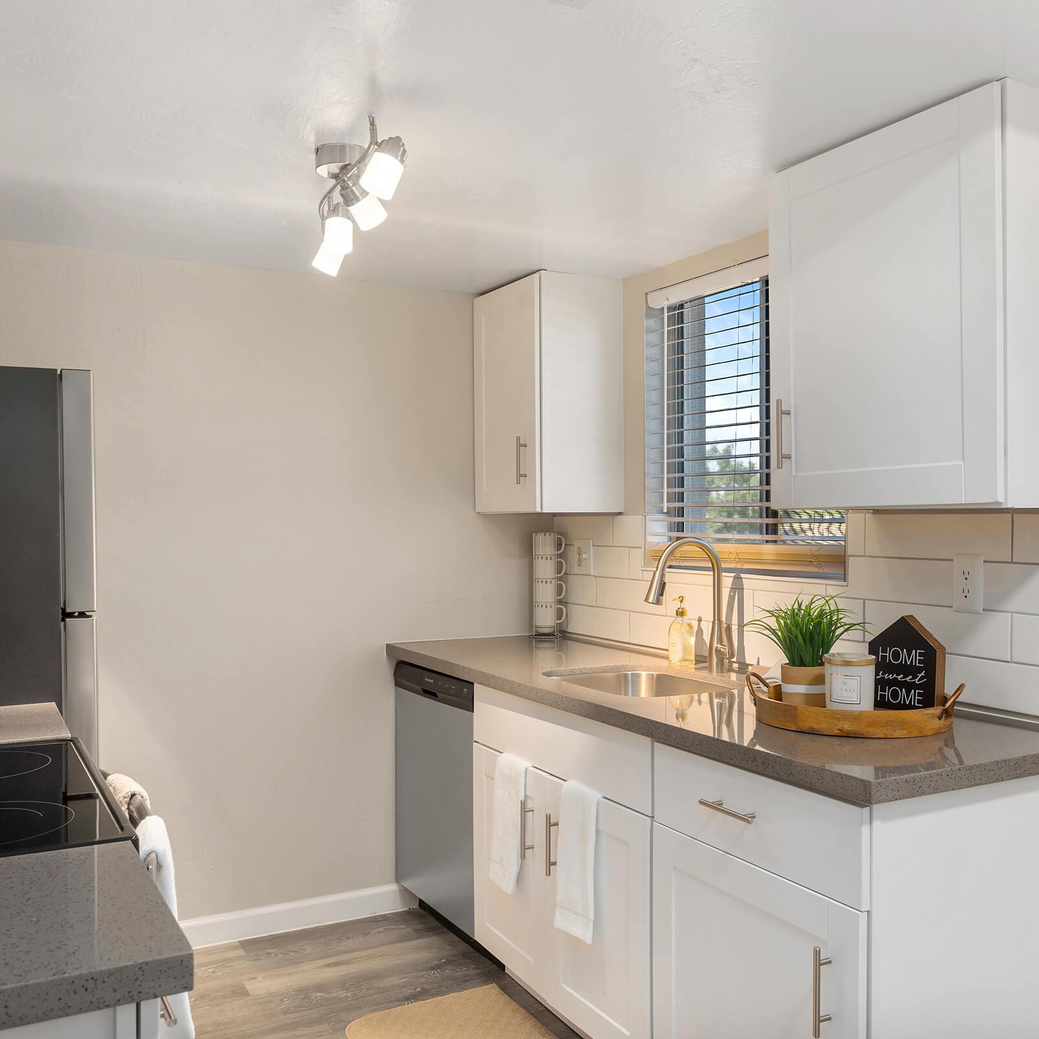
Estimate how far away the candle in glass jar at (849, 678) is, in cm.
203.7
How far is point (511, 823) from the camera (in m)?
2.799
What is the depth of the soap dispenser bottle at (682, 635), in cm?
308.2
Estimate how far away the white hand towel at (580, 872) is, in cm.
247.7
